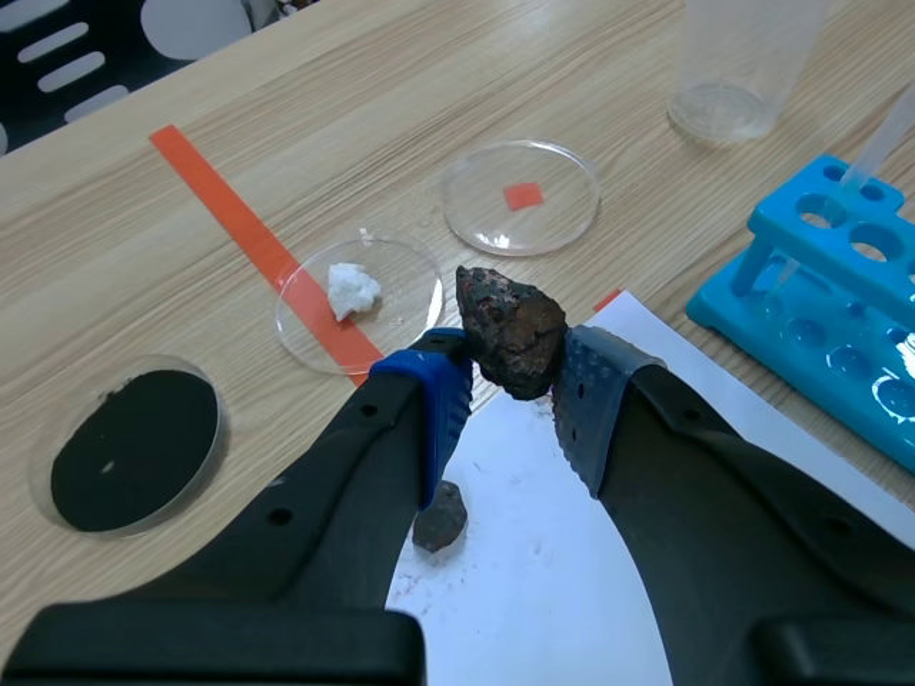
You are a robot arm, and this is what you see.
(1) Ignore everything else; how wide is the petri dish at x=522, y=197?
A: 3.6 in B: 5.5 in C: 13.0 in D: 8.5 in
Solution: A
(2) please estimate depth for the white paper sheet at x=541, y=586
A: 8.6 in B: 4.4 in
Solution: A
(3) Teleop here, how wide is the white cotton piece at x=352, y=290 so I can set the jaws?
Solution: 1.0 in
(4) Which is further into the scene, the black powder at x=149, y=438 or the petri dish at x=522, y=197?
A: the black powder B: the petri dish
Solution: B
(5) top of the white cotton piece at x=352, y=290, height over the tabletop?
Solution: 0.7 in
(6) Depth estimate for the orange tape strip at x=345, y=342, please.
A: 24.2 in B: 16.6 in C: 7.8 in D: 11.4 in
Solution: D
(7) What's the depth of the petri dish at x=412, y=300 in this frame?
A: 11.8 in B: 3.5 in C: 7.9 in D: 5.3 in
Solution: A
